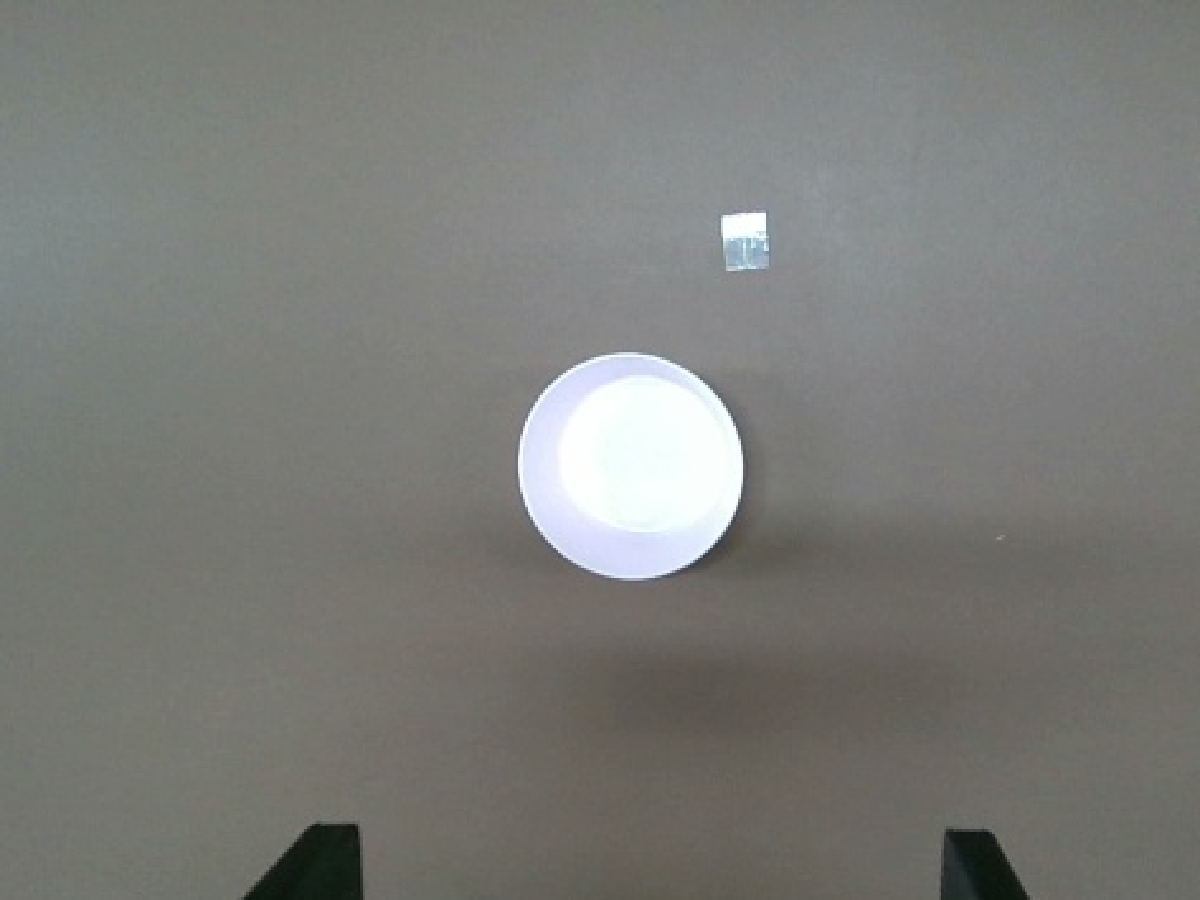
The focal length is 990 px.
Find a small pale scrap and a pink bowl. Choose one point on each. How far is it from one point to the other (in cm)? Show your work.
Small pale scrap: at (747, 244), depth ≈ 53.6 cm
Pink bowl: at (630, 467), depth ≈ 55.8 cm
Offset across the image ≈ 13.8 cm
Depth offset = 55.8 − 53.6 = 2.2 cm
Straight-line distance = √(offset across the image² + depth offset²) = √(13.8² + 2.2²) = 14.0 cm
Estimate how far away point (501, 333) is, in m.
0.55
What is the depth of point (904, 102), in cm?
51.8
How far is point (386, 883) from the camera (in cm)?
61.0
